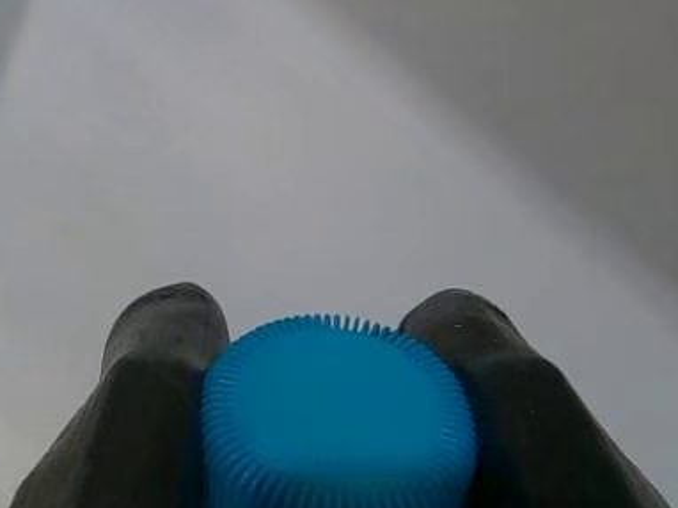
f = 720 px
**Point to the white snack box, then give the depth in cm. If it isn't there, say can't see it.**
can't see it

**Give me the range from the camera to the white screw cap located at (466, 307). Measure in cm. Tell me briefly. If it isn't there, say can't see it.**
can't see it

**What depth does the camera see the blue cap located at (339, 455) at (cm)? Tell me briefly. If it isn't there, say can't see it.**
The distance from the camera to the blue cap located at (339, 455) is 6.7 cm.

